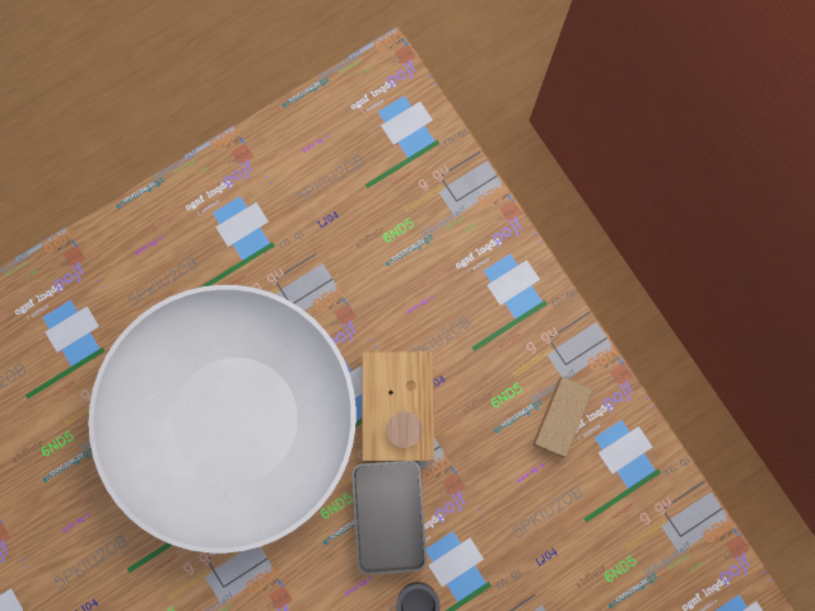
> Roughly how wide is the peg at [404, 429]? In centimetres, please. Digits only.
3.5
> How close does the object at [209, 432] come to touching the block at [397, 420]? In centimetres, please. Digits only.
1.5
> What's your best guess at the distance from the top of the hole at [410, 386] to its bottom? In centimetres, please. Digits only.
0.7
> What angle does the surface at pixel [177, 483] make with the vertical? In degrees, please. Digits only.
54
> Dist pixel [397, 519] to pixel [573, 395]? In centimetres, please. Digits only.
21.4
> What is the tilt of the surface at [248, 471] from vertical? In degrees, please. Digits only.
90
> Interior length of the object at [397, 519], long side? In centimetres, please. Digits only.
10.1
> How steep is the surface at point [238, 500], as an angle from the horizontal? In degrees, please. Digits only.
35
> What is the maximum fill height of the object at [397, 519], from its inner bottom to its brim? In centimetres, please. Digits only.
3.3
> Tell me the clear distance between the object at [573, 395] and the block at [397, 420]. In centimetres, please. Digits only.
10.0
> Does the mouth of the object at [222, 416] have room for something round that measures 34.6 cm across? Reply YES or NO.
NO
